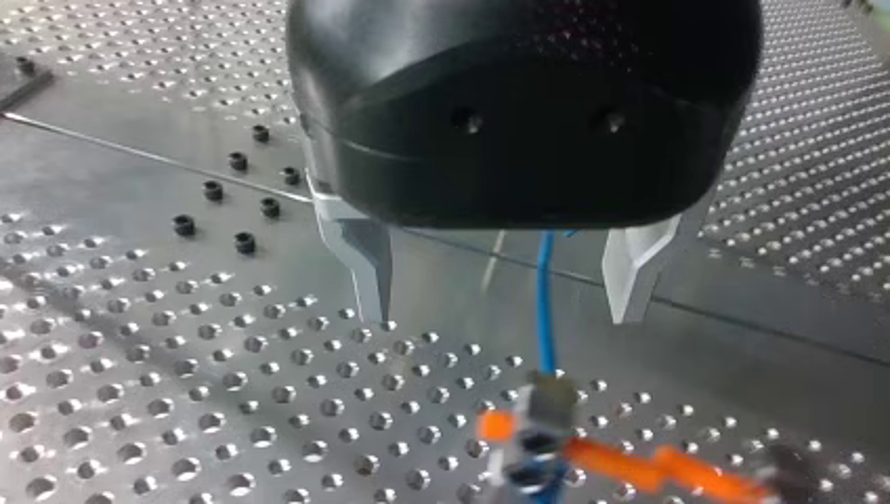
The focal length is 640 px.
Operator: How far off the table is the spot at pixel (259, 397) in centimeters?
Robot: 0.0 cm
